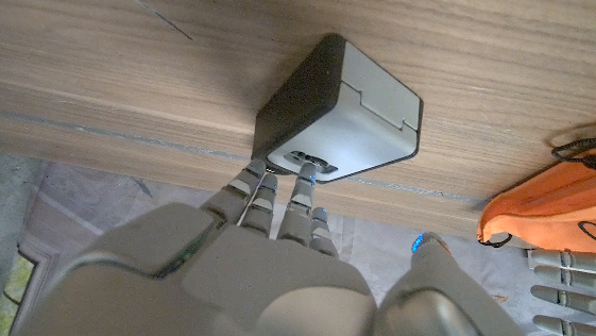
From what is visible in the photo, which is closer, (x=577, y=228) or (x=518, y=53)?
(x=518, y=53)

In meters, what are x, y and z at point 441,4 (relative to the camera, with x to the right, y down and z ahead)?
(0.068, -0.071, 0.115)

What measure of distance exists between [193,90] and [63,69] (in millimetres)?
117

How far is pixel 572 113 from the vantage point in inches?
6.26

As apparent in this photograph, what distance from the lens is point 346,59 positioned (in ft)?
0.448

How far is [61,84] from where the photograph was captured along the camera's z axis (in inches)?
9.63

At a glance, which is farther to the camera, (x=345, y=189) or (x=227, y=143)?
(x=345, y=189)

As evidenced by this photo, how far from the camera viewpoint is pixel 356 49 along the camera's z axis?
141 mm

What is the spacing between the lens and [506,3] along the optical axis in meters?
0.109

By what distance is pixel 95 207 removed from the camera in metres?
0.567

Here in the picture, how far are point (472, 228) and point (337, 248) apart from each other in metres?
0.296

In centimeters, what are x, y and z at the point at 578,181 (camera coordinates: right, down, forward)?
(27.7, 1.2, 22.2)

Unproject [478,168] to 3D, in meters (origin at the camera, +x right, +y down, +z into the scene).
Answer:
(0.199, 0.001, 0.253)

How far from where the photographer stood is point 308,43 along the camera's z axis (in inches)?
5.82

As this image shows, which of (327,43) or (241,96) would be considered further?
(241,96)

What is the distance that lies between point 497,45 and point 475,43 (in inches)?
0.45

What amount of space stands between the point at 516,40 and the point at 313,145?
0.403 ft

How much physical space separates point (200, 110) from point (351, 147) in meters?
0.159

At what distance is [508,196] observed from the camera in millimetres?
290

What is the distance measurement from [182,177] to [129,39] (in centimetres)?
36.0

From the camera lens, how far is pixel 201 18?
0.483 ft

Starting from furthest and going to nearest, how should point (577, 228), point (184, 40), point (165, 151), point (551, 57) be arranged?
point (165, 151) → point (577, 228) → point (184, 40) → point (551, 57)

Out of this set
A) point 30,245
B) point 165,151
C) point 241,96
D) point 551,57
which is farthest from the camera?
point 30,245
